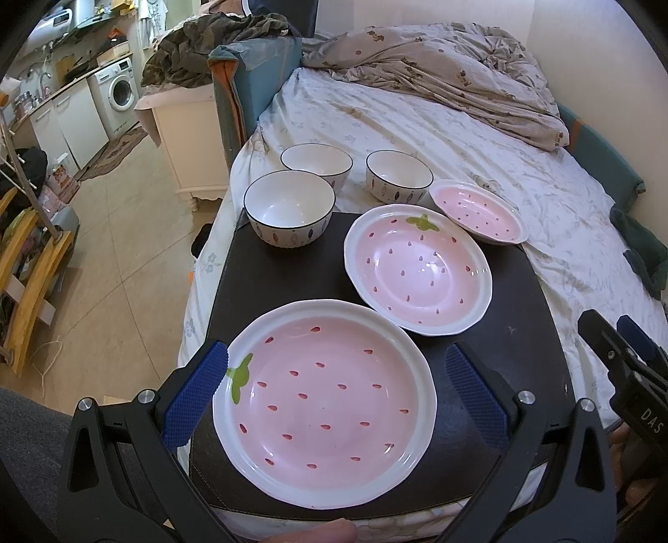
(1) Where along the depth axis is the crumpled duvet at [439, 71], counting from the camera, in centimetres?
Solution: That's 76.6 cm.
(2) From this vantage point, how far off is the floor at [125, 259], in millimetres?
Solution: It's about 836 mm away.
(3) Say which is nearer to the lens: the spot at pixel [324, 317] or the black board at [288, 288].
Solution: The spot at pixel [324, 317] is the nearer one.
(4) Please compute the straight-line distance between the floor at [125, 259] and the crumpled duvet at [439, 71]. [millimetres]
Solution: About 1539 mm, straight-line.
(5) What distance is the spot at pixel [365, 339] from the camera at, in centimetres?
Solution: Somewhere near 24.8 cm.
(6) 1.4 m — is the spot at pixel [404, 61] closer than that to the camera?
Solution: yes
